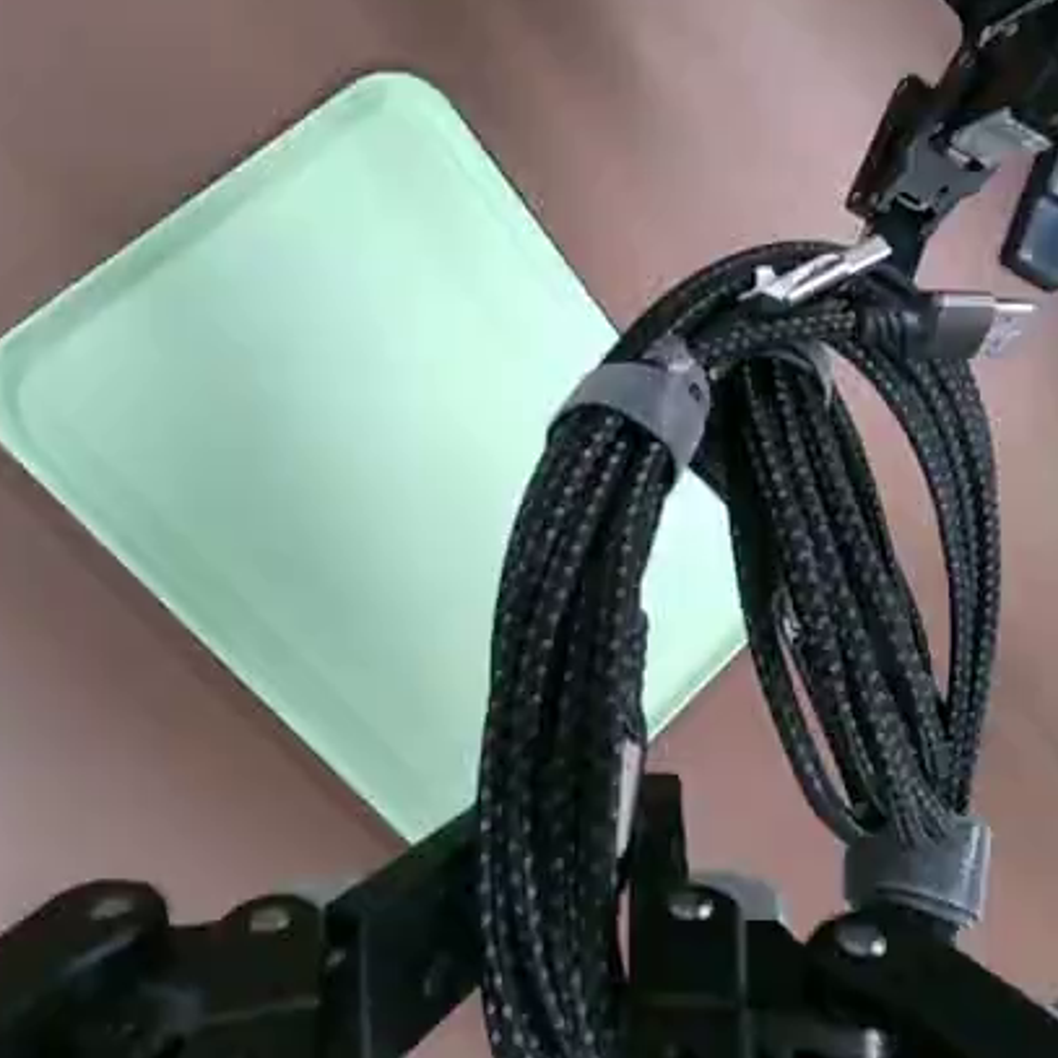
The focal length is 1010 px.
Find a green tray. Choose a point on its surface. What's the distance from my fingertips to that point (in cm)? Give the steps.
Where the fingertips would meet: pixel (577, 825), depth ≈ 15.6 cm
Green tray: pixel (289, 404), depth ≈ 50.6 cm
Forward = object depth - fingertip depth = 50.6 - 15.6 = 35.0 cm
Right of the fingertips ≈ -16.3 cm
Down from the fingertips ≈ -9.8 cm
Distance = √(forward² + right² + down²) = √(35.0² + (-16.3)² + (-9.8)²) = 39.8 cm
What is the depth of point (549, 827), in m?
0.13
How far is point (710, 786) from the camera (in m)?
0.63
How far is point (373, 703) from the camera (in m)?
0.54
